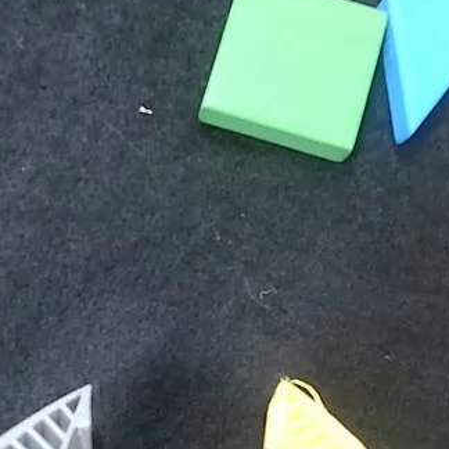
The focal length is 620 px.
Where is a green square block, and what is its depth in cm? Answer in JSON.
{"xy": [293, 71], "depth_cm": 15.0}
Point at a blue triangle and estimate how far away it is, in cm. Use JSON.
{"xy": [438, 25], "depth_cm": 15.4}
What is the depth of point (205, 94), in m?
0.149
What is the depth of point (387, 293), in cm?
15.2
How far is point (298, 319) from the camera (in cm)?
15.1
